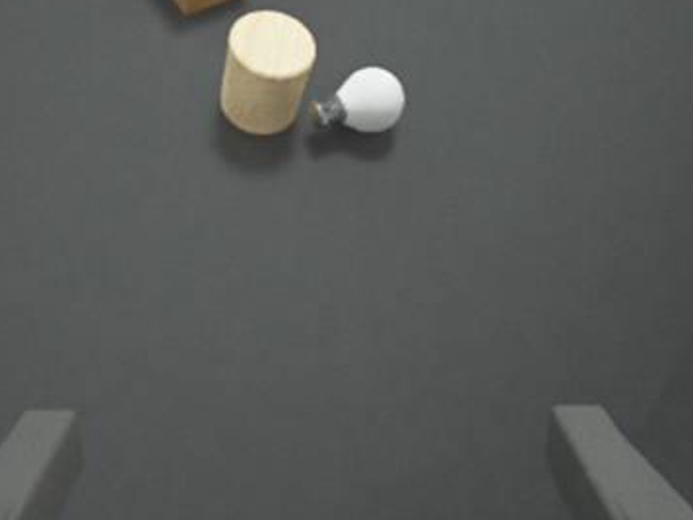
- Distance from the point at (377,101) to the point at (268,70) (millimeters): 58
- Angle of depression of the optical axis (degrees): 61
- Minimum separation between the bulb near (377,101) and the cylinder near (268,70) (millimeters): 5
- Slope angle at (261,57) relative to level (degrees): 1
